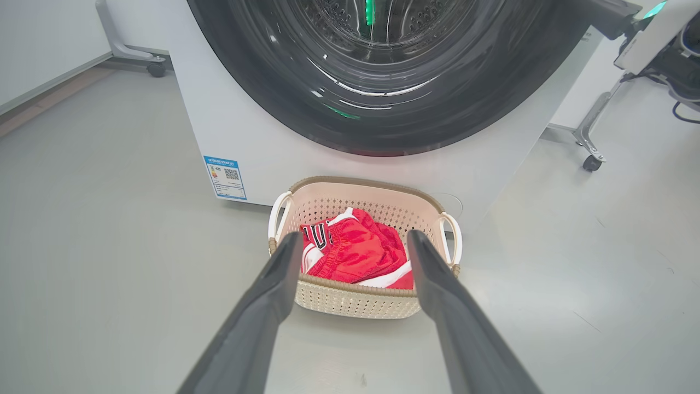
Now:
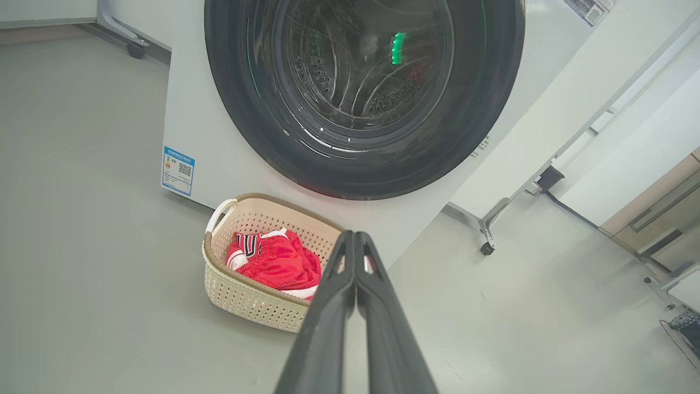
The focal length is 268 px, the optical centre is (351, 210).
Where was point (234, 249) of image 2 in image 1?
[305, 244]
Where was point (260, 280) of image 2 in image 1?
[341, 275]
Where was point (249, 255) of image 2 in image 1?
[322, 246]
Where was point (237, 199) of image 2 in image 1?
[291, 191]
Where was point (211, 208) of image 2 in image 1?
[270, 206]
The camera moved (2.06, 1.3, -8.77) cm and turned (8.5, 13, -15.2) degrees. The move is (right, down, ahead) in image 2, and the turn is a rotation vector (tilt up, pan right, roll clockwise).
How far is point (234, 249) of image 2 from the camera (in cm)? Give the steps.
Match in image 1: (305, 244)
Lens distortion: small
Corrected for the turn = (305, 244) rotated by (-8.5, -13, 15.2) degrees = (223, 266)
Disparity in y = 266 − 249 = 17 px
Pixels from centre = 266 − 210 = 56 px
Depth = (focal length × move down − pixels from centre × move ahead) / disparity = (268 × 1.3 − 56 × (-8.77)) / 17 = (348.4 − (-491.12)) / 17 = 839.52 / 17 = 49.4 cm
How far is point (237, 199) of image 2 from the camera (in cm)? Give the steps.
Match in image 1: (291, 191)
Lens distortion: small
Corrected for the turn = (291, 191) rotated by (-8.5, -13, 15.2) degrees = (226, 206)
Disparity in x = 226 − 237 = -11 px
Pixels from centre = 226 − 351 = -125 px
Depth = (focal length × move right − pixels from centre × move ahead) / disparity = (268 × 2.06 − (-125) × (-8.77)) / (-11) = (552.08 − 1096.25) / (-11) = -544.17 / (-11) = 49.5 cm
